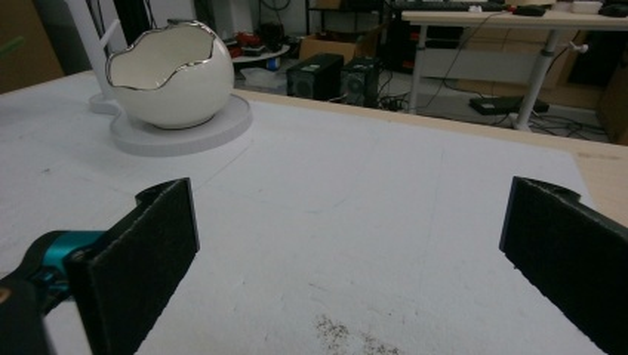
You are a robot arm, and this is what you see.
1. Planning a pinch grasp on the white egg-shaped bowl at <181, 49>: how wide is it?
12.6 centimetres
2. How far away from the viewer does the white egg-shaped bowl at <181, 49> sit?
39.2 centimetres
